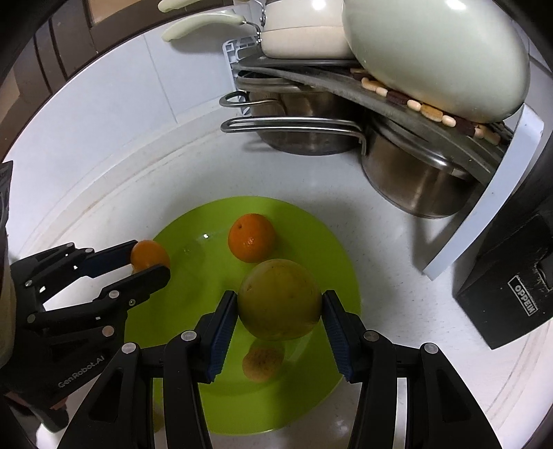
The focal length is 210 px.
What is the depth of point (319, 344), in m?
0.139
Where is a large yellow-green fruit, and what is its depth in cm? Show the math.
Pixel: (279, 295)
Endpoints: (237, 299), (321, 299)
Span in pixels = 321 - 237 = 84 px
Real span ~ 4.5 cm
Distance = focal length * real span / span in pixels = 210 * 4.5 / 84 = 11.2 cm
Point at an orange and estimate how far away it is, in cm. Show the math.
Pixel: (252, 236)
Endpoints: (251, 213), (251, 262)
Span in pixels = 262 - 213 = 49 px
Real span ~ 4.1 cm
Distance = focal length * real span / span in pixels = 210 * 4.1 / 49 = 17.6 cm
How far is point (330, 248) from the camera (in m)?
0.175
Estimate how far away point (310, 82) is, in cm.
15.2
